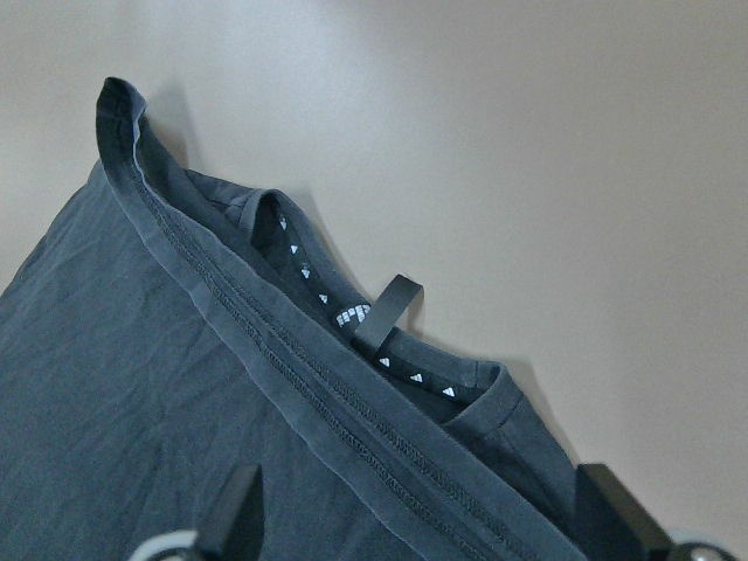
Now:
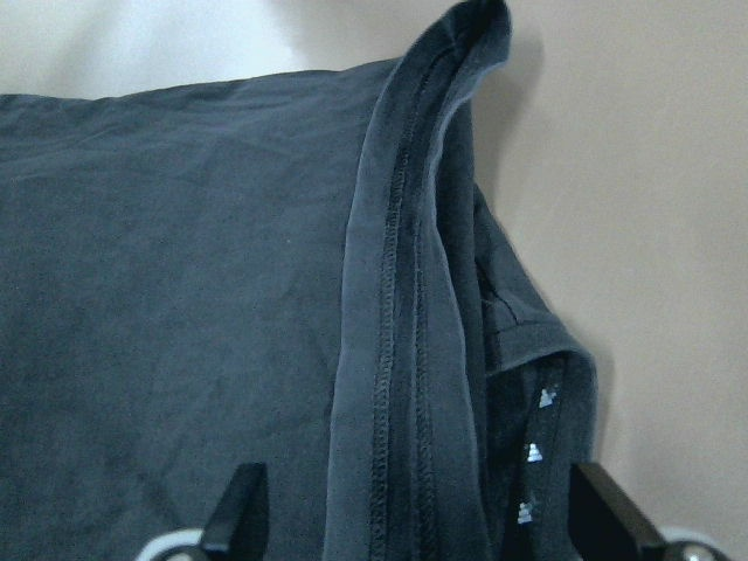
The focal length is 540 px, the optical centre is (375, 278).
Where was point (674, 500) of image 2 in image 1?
[488, 194]
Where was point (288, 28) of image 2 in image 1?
out of view
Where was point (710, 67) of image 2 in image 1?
out of view
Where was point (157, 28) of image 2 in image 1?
out of view
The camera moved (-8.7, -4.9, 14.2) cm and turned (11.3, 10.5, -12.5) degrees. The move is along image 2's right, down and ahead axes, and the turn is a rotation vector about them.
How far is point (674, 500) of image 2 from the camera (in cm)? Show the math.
In image 1: (488, 194)
Lens distortion: small
Without the rotation = (488, 194) rotated by (-11.3, -10.5, 12.5) degrees = (391, 316)
Disparity in x = 391 - 674 = -283 px
Pixels from centre = 391 - 375 = 16 px
Depth = (focal length * move right - pixels from centre * move ahead) / disparity = (540 * (-8.7) - 16 * 14.2) / (-283) = (-4698 - 227.2) / (-283) = -4925.2 / (-283) = 17.4 cm
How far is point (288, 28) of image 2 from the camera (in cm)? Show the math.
In image 1: out of view, so can't triangulate
Depth ≈ 34.8 cm
